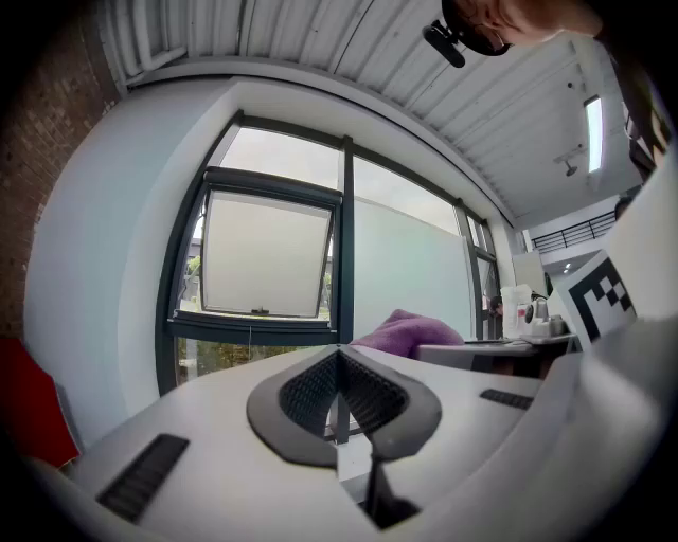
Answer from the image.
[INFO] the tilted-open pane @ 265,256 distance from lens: 935 millimetres
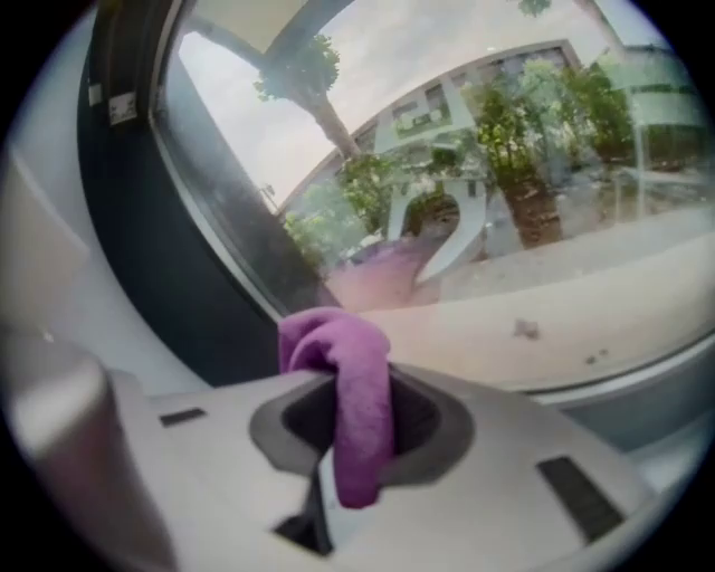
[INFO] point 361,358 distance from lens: 88 millimetres
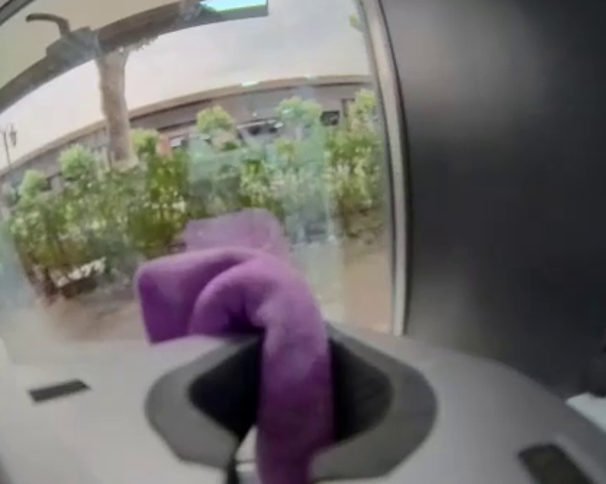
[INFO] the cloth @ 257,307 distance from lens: 92 millimetres
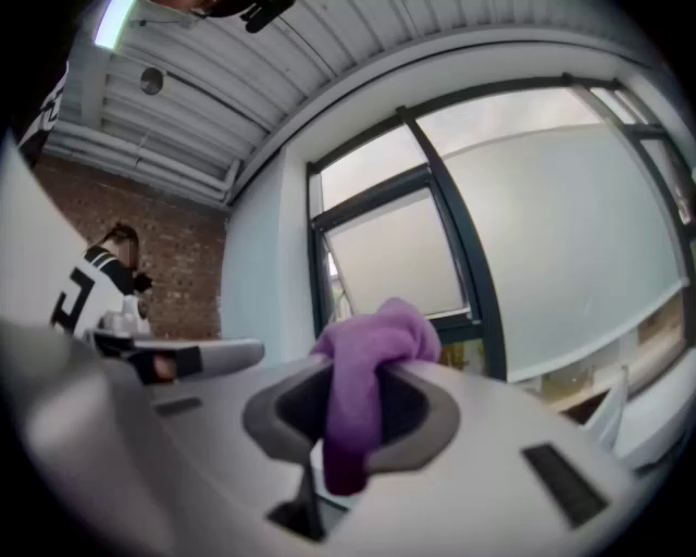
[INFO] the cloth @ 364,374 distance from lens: 81 millimetres
